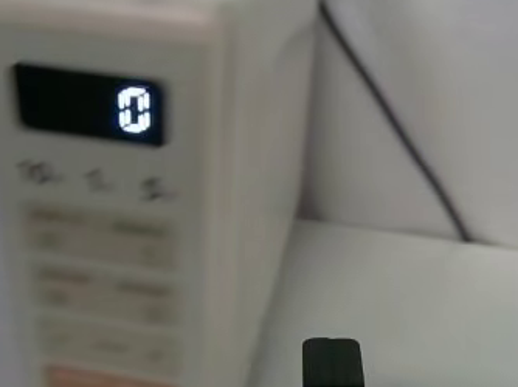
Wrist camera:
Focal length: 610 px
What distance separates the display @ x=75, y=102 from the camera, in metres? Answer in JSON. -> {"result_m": 0.199}
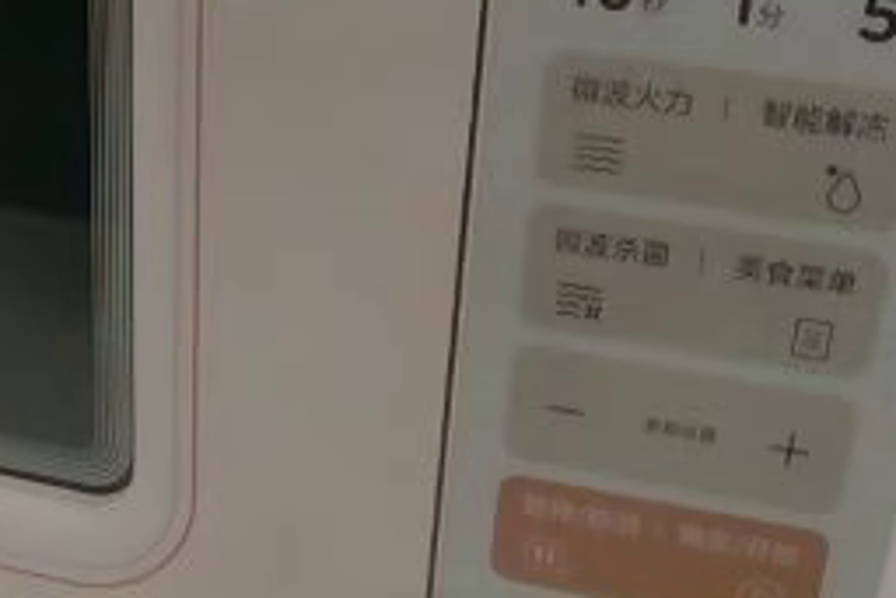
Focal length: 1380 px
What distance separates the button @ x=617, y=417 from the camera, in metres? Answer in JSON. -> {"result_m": 0.243}
